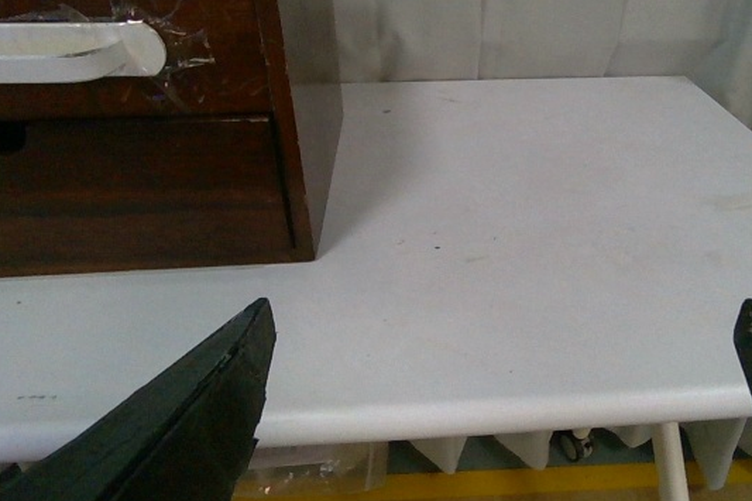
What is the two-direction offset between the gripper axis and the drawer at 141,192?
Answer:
0.206 metres to the left and 0.114 metres down
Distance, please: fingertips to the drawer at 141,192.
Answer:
0.330 metres
